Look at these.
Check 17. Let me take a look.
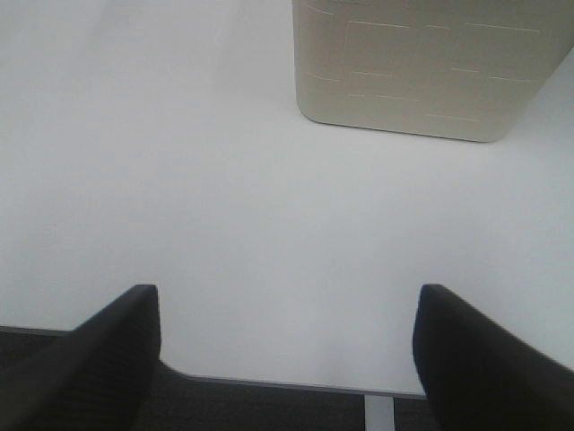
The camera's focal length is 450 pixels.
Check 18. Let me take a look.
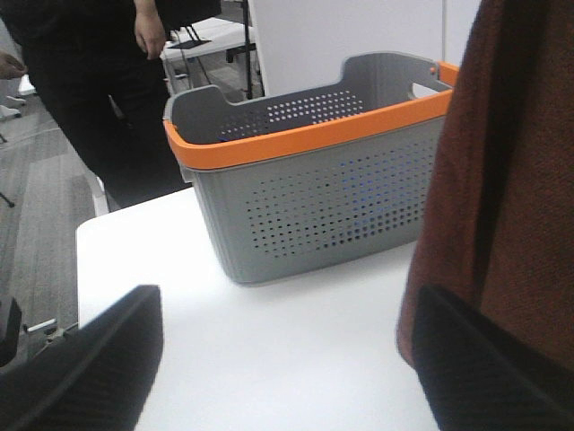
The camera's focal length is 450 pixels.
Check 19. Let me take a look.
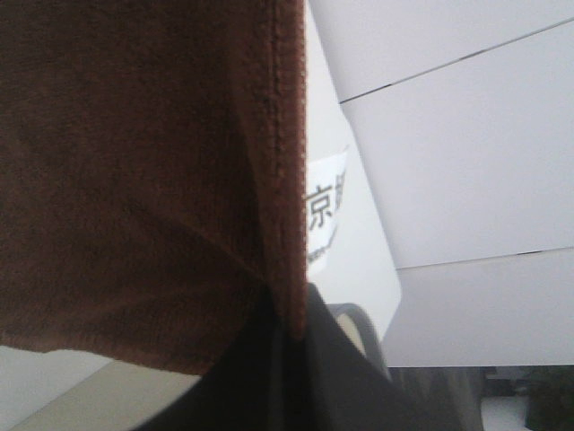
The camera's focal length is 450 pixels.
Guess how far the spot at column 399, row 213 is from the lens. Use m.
approximately 1.018 metres

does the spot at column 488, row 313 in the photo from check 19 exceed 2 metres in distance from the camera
no

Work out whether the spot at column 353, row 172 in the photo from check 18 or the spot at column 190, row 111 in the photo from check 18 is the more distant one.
the spot at column 190, row 111 in the photo from check 18

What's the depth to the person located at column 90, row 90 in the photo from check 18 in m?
approximately 1.150 metres

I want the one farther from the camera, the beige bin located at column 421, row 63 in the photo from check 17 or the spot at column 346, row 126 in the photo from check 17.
the spot at column 346, row 126 in the photo from check 17

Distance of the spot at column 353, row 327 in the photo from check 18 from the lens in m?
approximately 0.408 metres

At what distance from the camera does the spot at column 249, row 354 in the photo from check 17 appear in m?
approximately 0.326 metres

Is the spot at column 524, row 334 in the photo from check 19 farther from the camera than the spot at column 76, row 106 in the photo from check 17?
yes

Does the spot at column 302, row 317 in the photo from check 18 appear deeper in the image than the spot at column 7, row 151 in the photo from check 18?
no

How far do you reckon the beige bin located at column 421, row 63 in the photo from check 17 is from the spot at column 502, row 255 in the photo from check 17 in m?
approximately 0.172 metres

